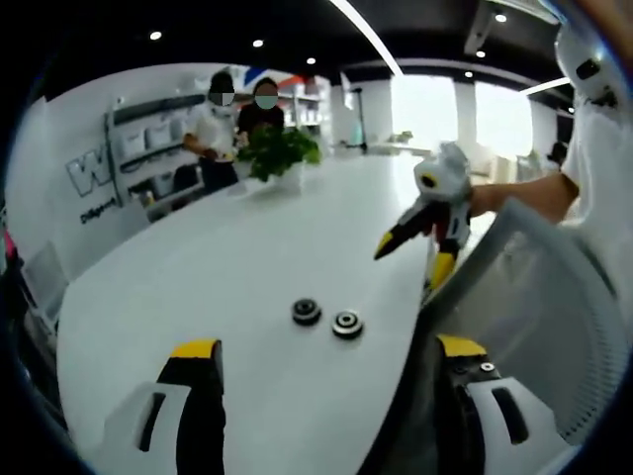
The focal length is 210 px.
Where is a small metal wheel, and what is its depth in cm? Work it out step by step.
Pixel: (346, 326)
Edge pixels: (332, 325), (362, 325)
Apparent size = 362 - 332 = 30 px
Real size ≈ 3.9 cm
Distance from the camera = focal length · real size / apparent size = 210 · 3.9 / 30 = 27.3 cm
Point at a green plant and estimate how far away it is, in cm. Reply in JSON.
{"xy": [273, 150], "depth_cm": 78.4}
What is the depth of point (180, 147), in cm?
207.1
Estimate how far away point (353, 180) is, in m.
1.00
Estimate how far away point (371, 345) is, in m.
0.25
